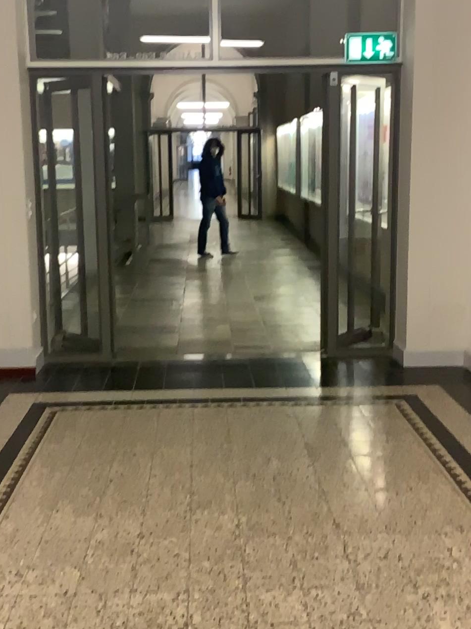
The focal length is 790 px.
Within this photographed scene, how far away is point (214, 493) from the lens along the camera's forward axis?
142 inches

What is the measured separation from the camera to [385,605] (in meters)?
2.75

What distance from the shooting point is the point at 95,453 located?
4088mm

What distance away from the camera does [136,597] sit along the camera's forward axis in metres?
2.79

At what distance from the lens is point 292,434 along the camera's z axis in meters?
4.35

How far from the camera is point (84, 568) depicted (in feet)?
9.77

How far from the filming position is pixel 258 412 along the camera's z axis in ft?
15.5

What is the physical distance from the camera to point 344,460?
4.00 meters

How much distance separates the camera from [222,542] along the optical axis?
10.4 ft

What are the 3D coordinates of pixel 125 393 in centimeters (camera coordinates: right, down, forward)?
(-69, 49, 495)
